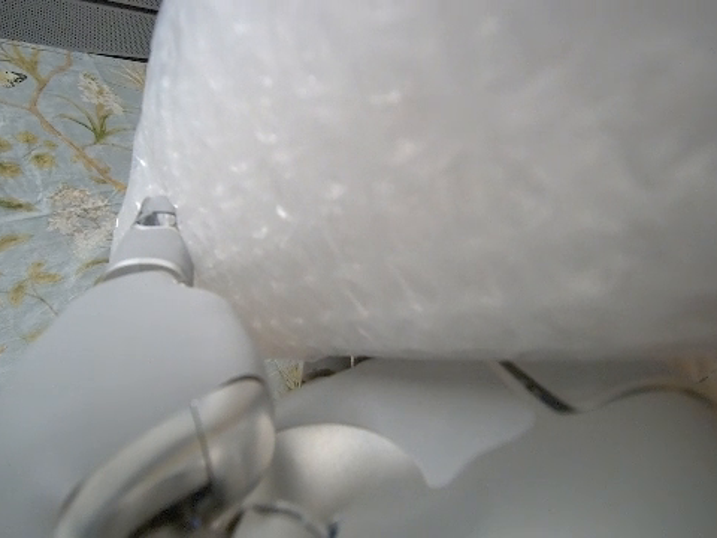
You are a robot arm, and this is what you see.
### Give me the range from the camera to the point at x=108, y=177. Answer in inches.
20.9 inches

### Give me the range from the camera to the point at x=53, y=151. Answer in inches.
19.5 inches

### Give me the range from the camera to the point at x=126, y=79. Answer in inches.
27.3 inches

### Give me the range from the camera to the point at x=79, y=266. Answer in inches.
16.6 inches

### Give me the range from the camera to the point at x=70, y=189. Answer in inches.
18.9 inches

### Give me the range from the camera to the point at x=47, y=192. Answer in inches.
17.9 inches

